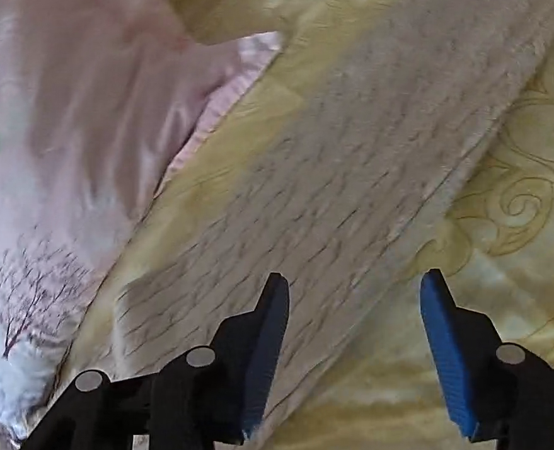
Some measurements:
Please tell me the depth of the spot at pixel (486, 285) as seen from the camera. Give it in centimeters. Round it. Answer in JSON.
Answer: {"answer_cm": 11}
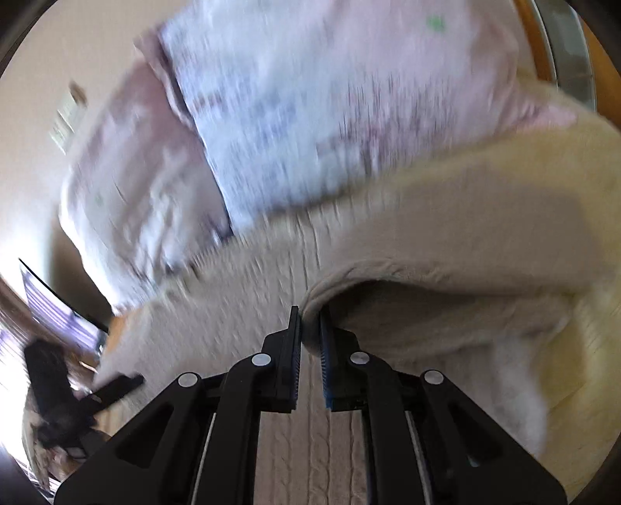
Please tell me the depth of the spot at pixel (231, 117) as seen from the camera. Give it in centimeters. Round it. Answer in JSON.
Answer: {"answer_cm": 22}
